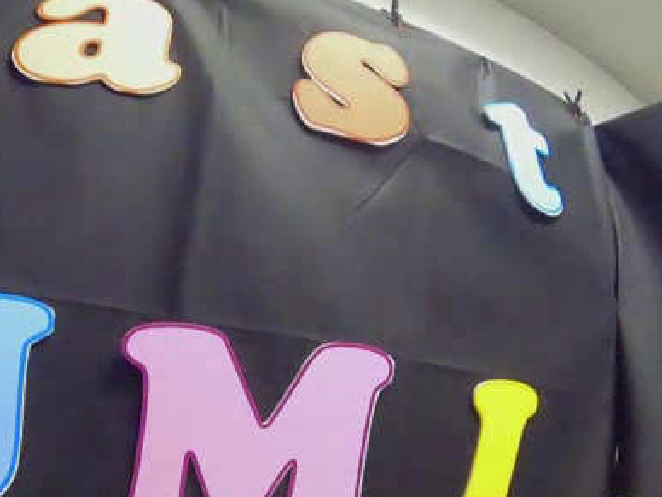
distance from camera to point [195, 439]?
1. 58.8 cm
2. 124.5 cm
1
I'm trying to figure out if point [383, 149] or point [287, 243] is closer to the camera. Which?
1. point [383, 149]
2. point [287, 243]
2
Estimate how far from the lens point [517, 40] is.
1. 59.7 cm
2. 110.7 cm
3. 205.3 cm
2
